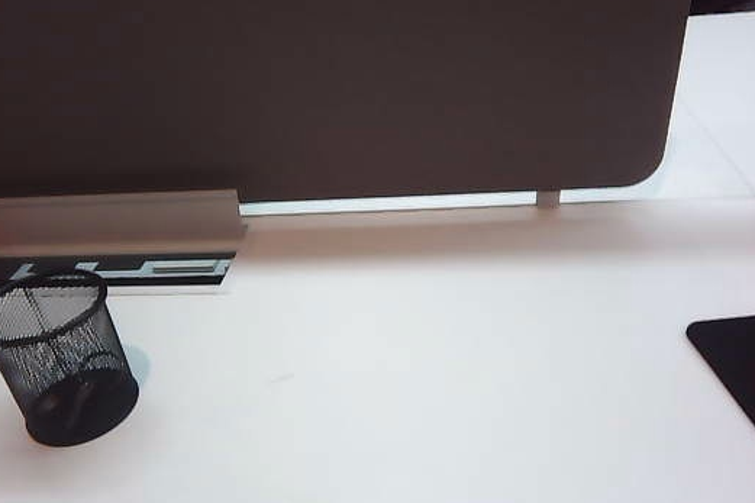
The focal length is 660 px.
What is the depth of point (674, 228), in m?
0.63
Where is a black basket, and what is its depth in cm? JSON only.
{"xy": [63, 402], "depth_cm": 46.2}
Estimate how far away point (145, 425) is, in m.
0.49
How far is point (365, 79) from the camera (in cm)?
62.5
